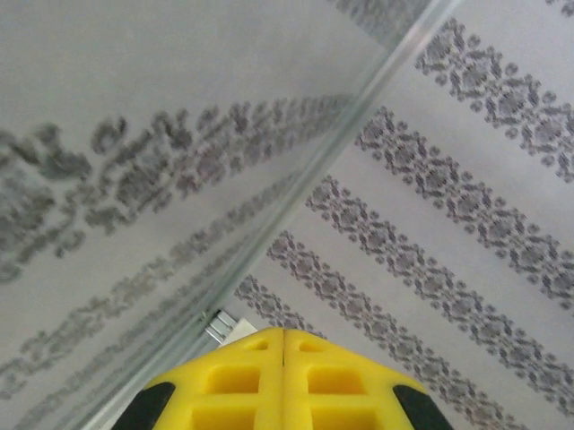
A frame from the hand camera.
> ok so pixel x=306, y=192 and pixel x=161, y=83, which one is further away from the camera in this shot
[a] pixel x=161, y=83
[b] pixel x=306, y=192
[b] pixel x=306, y=192
> camera to pixel x=63, y=107 distance pls
[a] 190 millimetres
[b] 93 millimetres
[c] 788 millimetres
[d] 387 millimetres
[b] 93 millimetres
> Estimate the true distance between pixel x=63, y=107 and pixel x=161, y=83.
[a] 37 millimetres
[b] 61 millimetres
[a] 37 millimetres
> Guess how far pixel x=259, y=64 is from the lens.
[a] 174 millimetres
[b] 370 millimetres
[a] 174 millimetres
> Which is the more faraway one, pixel x=525, y=226 or pixel x=66, y=318?
[a] pixel x=525, y=226
[b] pixel x=66, y=318
[a] pixel x=525, y=226
> Quick one: depth of pixel x=344, y=364?
[a] 15 millimetres
[b] 72 millimetres
[c] 33 millimetres
[b] 72 millimetres
> Quick check: how far is pixel x=259, y=64 from pixel x=306, y=192?
[a] 202 millimetres
[b] 96 millimetres
[c] 424 millimetres
[d] 45 millimetres
[c] 424 millimetres
